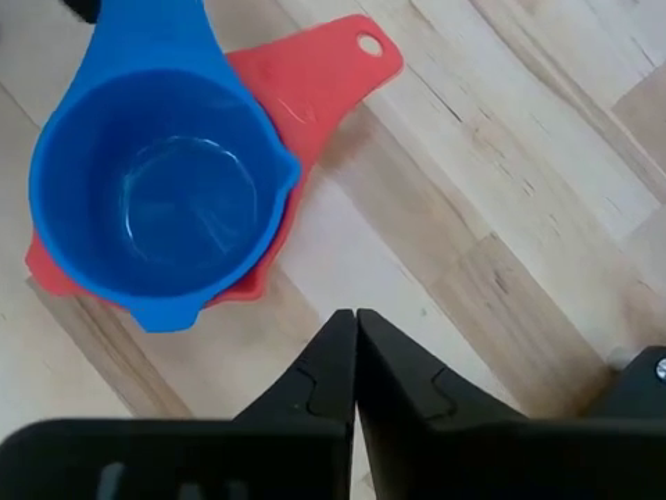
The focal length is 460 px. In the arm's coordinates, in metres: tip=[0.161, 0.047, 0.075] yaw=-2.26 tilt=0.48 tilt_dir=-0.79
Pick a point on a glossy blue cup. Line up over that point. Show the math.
Glossy blue cup: pixel (164, 168)
Spot straight below the gripper: (328, 320)
Offset right in the picture ≈ -0.068 m
Offset up in the picture ≈ 0.061 m
Picture right, in the arm's axes = (cos(yaw), sin(yaw)) = (cos(-2.26), sin(-2.26)) = (-0.636, -0.772)
Picture up, in the arm's axes = (-sin(yaw), cos(yaw)) = (0.772, -0.636)
Move = offset right * picture right + offset up * picture up = -0.068 * (-0.636, -0.772) + 0.061 * (0.772, -0.636) = (0.090, 0.014) m
Goal = tip + move = (0.161, 0.047) + (0.090, 0.014) = (0.251, 0.061) m
Distance to move = sqrt(0.090^2 + 0.014^2) = 0.091 m
Lined up before the move (within 0.02 m)? 0.091 >= 0.02, so no
